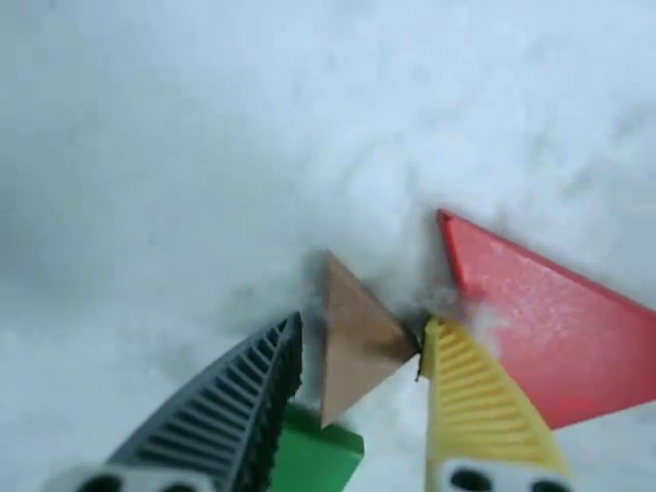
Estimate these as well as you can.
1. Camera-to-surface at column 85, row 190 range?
110 mm
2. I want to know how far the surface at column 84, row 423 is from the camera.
134 mm
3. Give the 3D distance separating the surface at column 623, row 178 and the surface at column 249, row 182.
88 mm
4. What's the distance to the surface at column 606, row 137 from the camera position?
105 mm
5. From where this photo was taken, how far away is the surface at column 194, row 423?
87 mm
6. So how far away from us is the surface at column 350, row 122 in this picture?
104 mm
